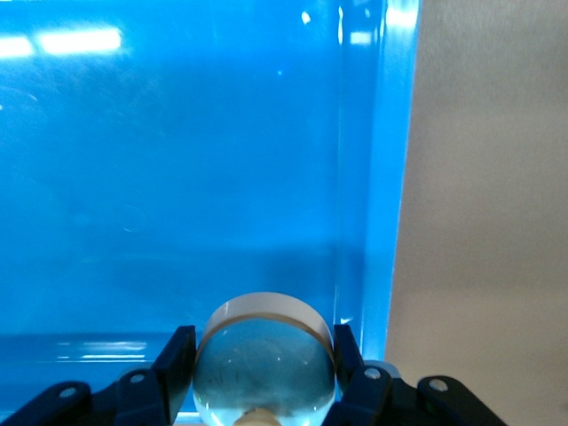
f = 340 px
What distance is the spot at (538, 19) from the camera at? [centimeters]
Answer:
The spot at (538, 19) has a depth from the camera of 14.8 centimeters.
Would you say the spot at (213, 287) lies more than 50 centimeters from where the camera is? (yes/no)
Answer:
No
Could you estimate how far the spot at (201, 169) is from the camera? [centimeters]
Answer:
The distance from the camera to the spot at (201, 169) is 17.8 centimeters.
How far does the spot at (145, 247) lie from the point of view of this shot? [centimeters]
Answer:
The spot at (145, 247) is at a depth of 20.1 centimeters.
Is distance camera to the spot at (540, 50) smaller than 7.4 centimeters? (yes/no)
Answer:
No
